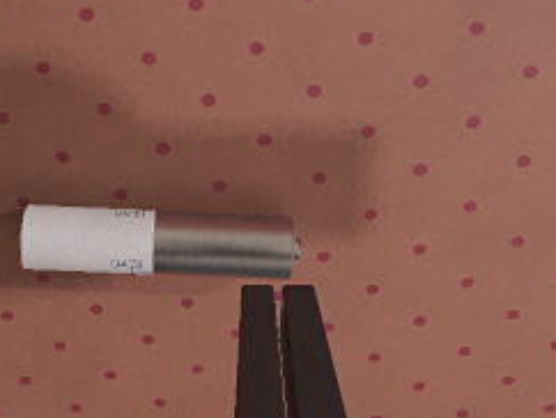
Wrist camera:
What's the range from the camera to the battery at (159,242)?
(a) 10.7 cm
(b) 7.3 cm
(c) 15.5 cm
c
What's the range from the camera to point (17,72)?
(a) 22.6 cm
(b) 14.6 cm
b
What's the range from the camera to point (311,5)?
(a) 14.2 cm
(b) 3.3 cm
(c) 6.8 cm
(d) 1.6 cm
a
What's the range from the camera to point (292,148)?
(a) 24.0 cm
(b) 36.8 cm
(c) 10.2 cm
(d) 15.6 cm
d
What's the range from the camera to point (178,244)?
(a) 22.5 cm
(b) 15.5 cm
b
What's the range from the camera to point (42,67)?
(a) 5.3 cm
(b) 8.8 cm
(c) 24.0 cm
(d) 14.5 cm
d
